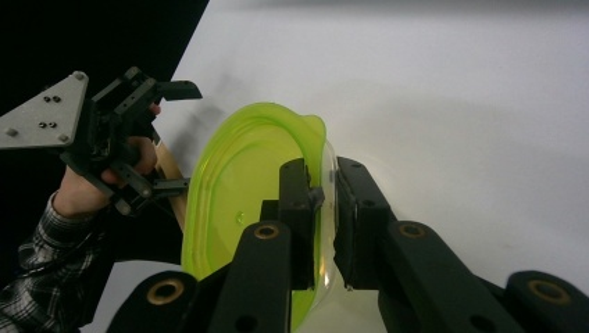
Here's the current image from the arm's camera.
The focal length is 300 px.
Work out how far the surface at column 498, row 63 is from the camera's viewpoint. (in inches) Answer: I'd estimate 5.4 inches.
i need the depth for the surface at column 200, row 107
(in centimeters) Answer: 36.6 centimeters or so.
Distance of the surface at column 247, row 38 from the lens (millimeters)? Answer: Close to 331 millimeters.
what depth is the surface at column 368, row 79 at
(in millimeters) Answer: That's 189 millimeters.
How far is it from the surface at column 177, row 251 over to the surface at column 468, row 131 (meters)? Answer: Roughly 0.479 meters.
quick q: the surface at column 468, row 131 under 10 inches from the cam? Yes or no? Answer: Yes
